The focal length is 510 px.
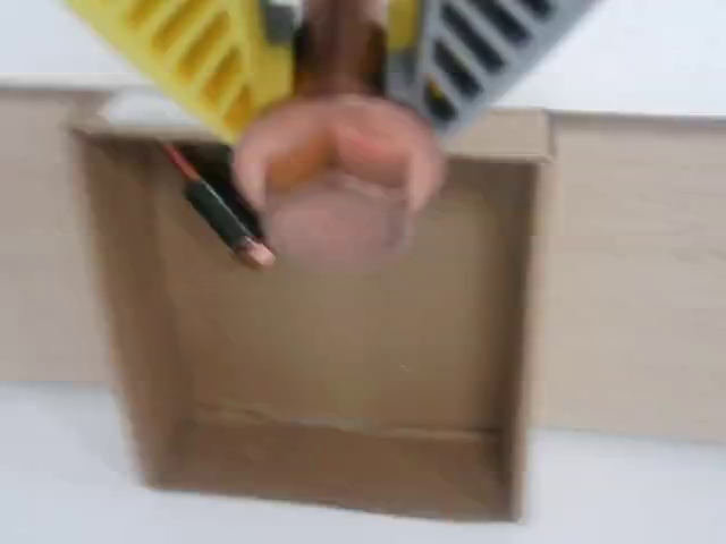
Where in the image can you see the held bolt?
[338, 170]

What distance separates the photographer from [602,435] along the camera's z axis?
380mm
